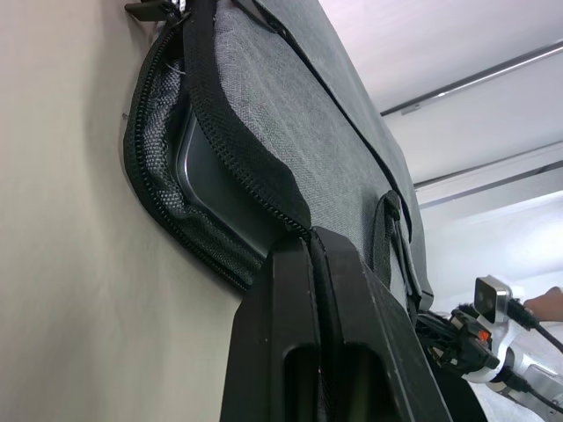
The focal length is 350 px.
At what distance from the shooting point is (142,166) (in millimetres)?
96

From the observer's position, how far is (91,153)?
94 millimetres

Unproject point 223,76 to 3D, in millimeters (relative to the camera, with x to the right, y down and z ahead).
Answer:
(-18, -45, 112)

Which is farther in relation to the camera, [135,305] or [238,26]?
[238,26]

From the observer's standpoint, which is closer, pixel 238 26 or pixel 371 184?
pixel 238 26

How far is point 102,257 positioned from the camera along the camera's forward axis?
8.8 centimetres

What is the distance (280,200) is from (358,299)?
0.119 ft

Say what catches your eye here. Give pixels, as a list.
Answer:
- laptop [215,190]

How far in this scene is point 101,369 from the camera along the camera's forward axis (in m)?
0.081

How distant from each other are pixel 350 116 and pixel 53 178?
0.558ft

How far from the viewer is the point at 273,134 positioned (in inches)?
4.87

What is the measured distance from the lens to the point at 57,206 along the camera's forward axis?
8.2 centimetres

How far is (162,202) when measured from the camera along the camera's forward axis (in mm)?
100

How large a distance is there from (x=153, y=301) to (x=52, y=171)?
42mm

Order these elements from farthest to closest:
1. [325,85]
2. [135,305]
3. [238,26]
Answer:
1. [325,85]
2. [238,26]
3. [135,305]

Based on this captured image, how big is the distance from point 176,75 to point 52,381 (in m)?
0.090

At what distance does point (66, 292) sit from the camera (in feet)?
0.257

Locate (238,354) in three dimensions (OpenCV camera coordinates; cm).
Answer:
(-0.7, 2.5, 6.1)
